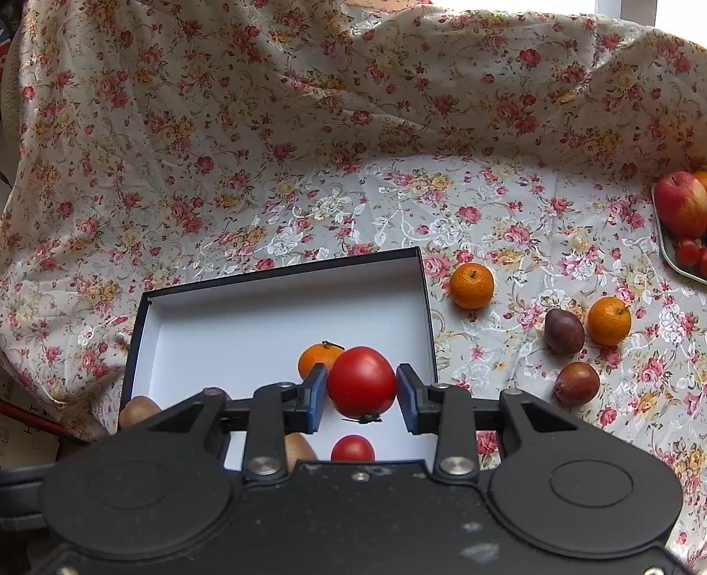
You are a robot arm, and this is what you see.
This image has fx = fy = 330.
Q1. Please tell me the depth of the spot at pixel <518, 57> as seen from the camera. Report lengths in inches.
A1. Around 11.0 in.

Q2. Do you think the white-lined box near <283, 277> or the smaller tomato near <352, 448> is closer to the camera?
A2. The nearer one is the smaller tomato.

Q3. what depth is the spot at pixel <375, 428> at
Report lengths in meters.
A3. About 0.252 m from the camera.

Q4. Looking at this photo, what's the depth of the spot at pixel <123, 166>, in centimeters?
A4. It's roughly 35.4 cm from the lens.

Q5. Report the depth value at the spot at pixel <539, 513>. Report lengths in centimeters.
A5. Close to 4.0 cm.

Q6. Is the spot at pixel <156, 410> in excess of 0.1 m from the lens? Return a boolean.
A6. True

